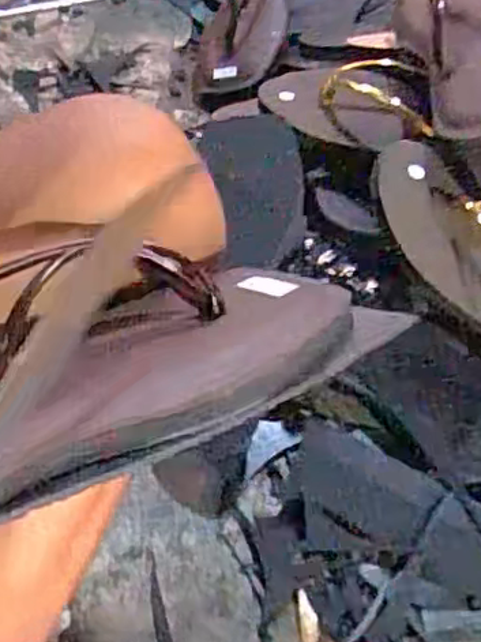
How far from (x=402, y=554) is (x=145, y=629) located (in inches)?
6.60

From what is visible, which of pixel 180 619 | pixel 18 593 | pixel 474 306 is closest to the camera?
pixel 18 593

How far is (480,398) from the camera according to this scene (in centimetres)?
56.6

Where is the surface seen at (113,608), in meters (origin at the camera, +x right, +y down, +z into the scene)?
(-0.080, 0.173, 0.506)

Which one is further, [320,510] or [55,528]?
[320,510]

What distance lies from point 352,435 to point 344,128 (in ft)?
0.75

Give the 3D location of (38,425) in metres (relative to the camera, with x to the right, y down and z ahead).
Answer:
(-0.061, 0.031, 0.239)

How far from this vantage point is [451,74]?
587 millimetres

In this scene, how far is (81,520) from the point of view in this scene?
1.191ft

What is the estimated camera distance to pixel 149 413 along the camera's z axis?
0.836ft

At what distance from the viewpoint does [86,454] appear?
0.25 m

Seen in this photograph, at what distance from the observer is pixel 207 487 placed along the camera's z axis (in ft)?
1.79

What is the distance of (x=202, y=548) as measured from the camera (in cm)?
52.8

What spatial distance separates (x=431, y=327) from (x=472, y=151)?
4.96 inches

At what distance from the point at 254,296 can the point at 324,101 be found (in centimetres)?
36.2

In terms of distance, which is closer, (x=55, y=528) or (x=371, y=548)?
(x=55, y=528)

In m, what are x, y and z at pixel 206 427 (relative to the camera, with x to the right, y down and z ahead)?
(-0.012, 0.033, 0.260)

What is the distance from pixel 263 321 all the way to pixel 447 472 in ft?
1.01

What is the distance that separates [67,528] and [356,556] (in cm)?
23.6

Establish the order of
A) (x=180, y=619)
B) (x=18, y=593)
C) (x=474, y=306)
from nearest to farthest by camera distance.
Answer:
(x=18, y=593) < (x=180, y=619) < (x=474, y=306)

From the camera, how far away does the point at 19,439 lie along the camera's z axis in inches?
9.24

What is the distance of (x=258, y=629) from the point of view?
1.668ft
